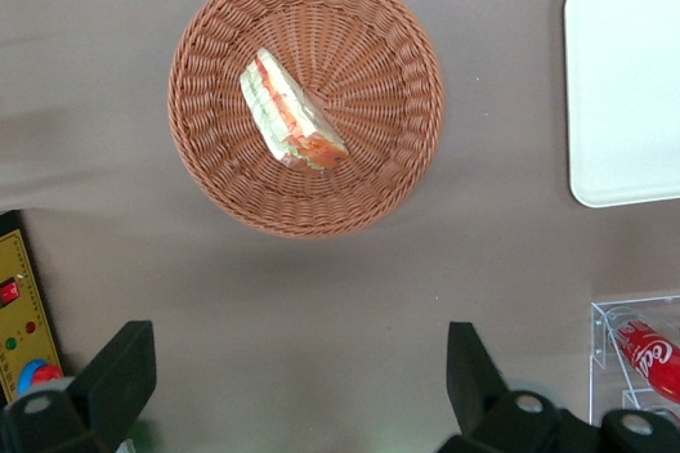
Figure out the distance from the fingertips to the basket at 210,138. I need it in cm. Straight-line range from the fingertips to the basket at 210,138: 43.8 cm.
